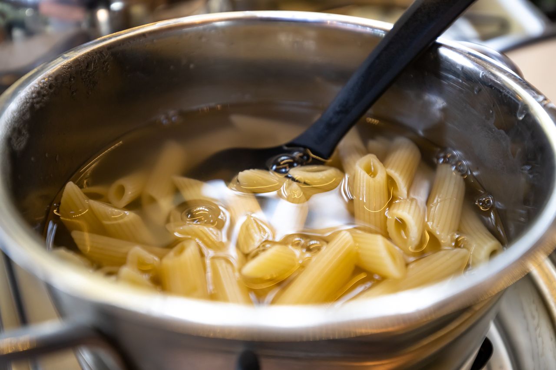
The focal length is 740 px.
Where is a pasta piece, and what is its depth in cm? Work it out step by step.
Pixel: (424, 271)
Endpoints: (357, 297), (468, 253)
Size in the image = sqrt((468 - 357)**2 + (297 - 253)**2) = 119 px
Actual size ~ 4.1 cm
Distance from the camera = focal length * actual size / size in the image = 740 * 4.1 / 119 = 25.5 cm
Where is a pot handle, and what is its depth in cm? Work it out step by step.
Pixel: (494, 56)
Endpoints: (460, 41), (522, 73)
Size in the image = sqrt((522 - 460)**2 + (73 - 41)**2) = 70 px
Actual size ~ 2.7 cm
Distance from the camera = focal length * actual size / size in the image = 740 * 2.7 / 70 = 28.5 cm
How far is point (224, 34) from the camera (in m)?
0.315
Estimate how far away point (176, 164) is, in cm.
31.7
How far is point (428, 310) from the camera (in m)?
0.193
